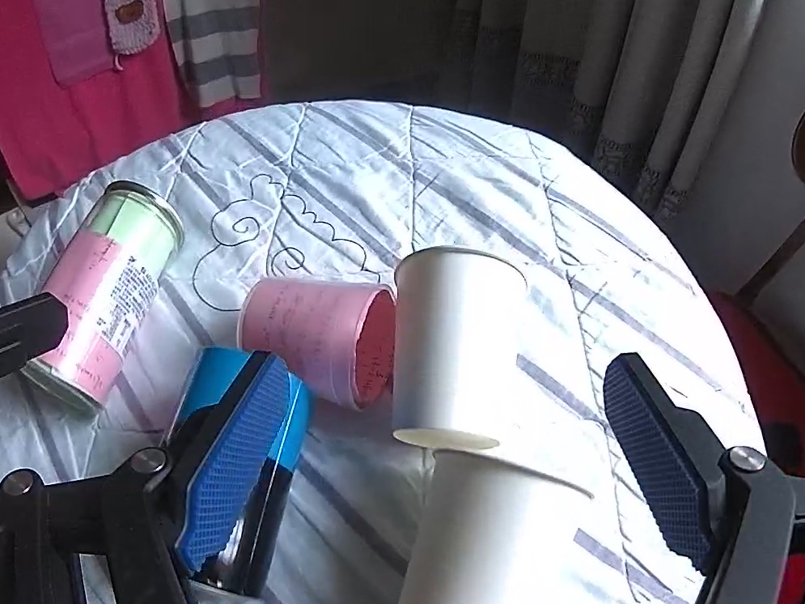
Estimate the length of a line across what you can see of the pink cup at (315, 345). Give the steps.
Actual size ≈ 5.3 cm
Endpoints: (312, 391), (320, 280)
Size in the image = √((320 − 312)² + (391 − 280)²) = 111 px
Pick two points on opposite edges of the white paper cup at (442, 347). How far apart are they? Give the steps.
Actual size ≈ 5.5 cm
Endpoints: (395, 346), (516, 349)
Size in the image = √((516 − 395)² + (349 − 346)²) = 121 px
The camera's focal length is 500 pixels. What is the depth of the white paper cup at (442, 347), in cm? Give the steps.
Distance from the camera = focal length × actual size ÷ size in the image = 500 × 5.5 ÷ 121 = 22.7 cm
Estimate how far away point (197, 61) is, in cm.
88.2
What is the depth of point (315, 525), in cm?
20.0
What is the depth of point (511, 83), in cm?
113.9
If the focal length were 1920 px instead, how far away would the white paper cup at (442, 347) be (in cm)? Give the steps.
Distance from the camera = focal length × actual size ÷ size in the image = 1920 × 5.5 ÷ 121 = 87.3 cm
